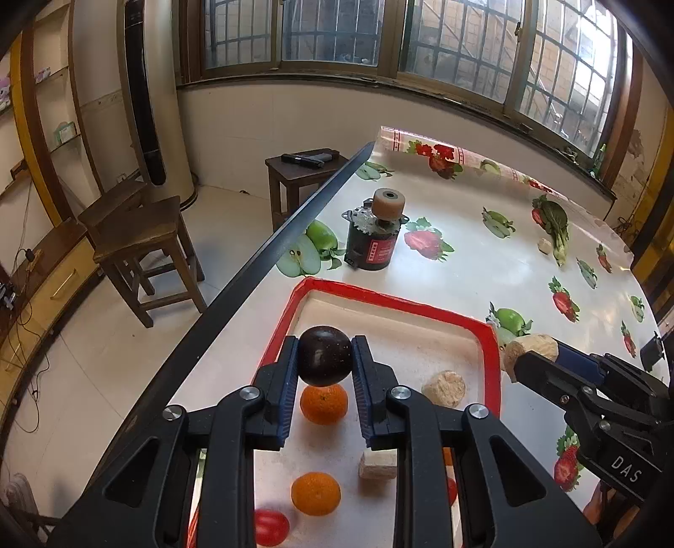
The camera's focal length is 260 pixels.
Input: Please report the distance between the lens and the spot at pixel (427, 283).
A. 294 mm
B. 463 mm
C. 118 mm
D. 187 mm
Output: A
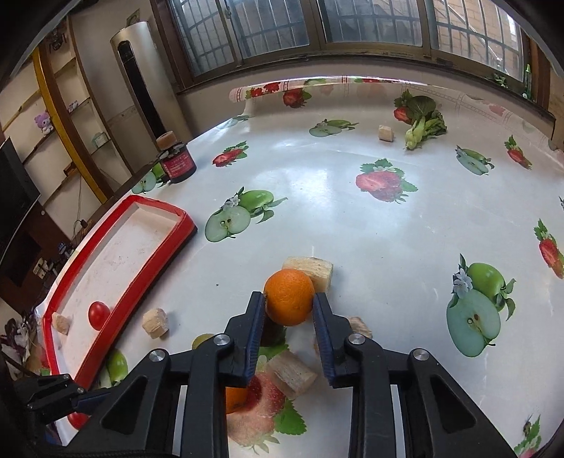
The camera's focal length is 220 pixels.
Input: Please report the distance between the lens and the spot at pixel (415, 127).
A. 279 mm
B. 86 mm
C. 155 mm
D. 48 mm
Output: A
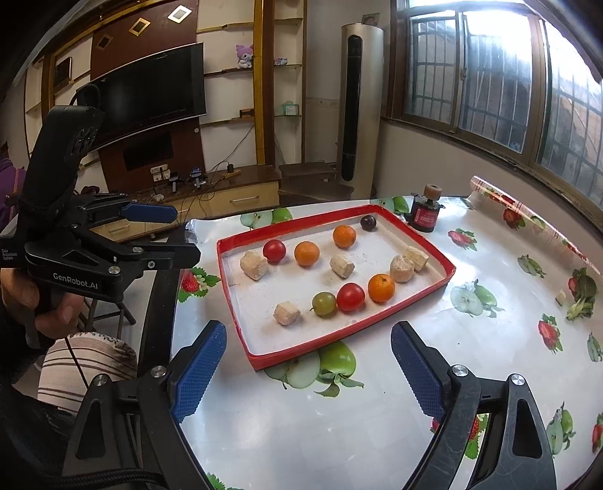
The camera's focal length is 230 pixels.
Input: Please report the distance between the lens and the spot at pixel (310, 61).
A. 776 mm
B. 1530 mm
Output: B
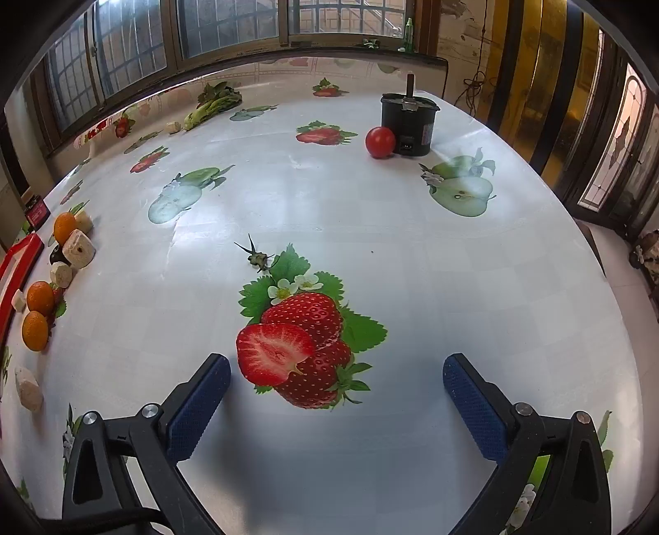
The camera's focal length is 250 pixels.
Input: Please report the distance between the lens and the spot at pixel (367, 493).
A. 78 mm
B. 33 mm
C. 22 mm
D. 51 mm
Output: A
